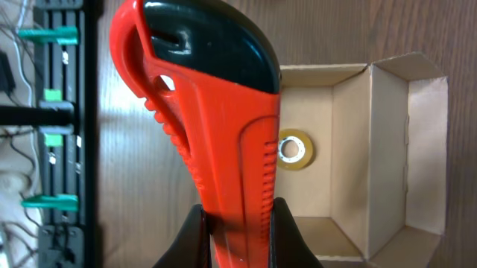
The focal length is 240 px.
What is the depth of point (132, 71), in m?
0.062
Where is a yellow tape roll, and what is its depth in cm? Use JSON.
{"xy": [292, 163], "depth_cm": 33.1}
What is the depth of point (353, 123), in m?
0.267
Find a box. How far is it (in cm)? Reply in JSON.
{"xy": [365, 196], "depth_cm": 24.5}
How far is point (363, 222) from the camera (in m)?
0.251
